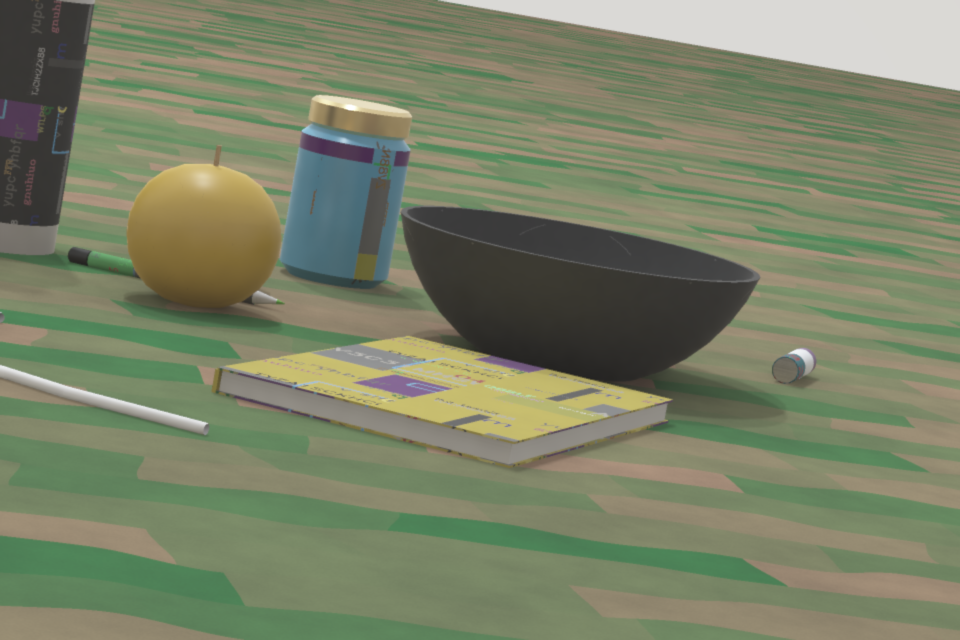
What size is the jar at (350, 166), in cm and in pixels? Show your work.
Actual size ≈ 9.9 cm
Edges: (331, 284), (362, 101)
Size in pixels = √((362 - 331)² + (284 - 101)²) = 186 px
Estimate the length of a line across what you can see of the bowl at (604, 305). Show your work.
Actual size ≈ 15.2 cm
Edges: (414, 267), (722, 329)
Size in pixels = √((722 - 414)² + (329 - 267)²) = 314 px
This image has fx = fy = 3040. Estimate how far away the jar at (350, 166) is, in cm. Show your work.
Distance from the camera = focal length × actual size / size in pixels = 3040 × 9.9 / 186 = 161.8 cm
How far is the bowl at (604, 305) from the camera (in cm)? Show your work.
Distance from the camera = focal length × actual size / size in pixels = 3040 × 15.2 / 314 = 147.2 cm
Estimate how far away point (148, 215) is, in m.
1.445
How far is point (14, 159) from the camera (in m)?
1.530
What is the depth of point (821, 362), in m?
1.686
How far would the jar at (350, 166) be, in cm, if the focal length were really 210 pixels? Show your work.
Distance from the camera = focal length × actual size / size in pixels = 210 × 9.9 / 186 = 11.2 cm
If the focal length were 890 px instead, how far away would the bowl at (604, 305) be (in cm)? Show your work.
Distance from the camera = focal length × actual size / size in pixels = 890 × 15.2 / 314 = 43.1 cm
